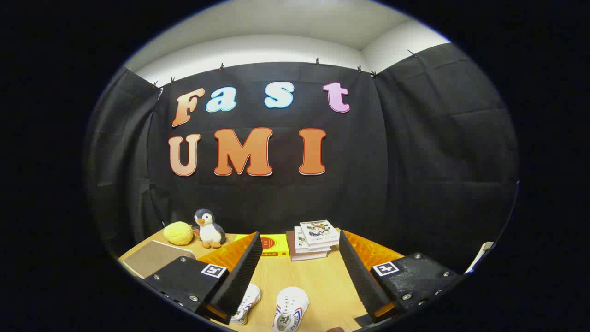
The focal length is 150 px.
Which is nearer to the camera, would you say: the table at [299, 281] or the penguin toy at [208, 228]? table
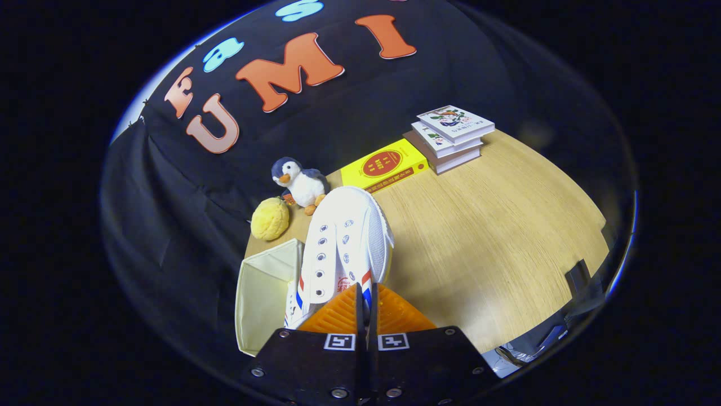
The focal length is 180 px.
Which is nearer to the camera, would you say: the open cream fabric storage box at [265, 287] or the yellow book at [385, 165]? open cream fabric storage box
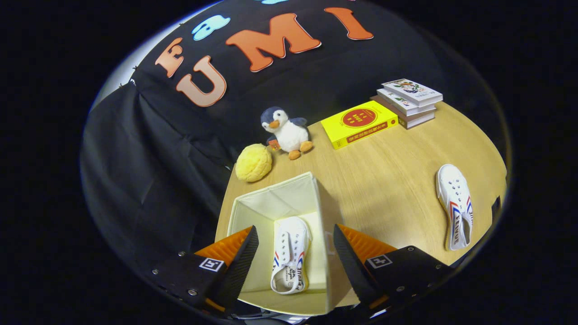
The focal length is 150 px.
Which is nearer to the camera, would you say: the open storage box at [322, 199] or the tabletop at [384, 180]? open storage box
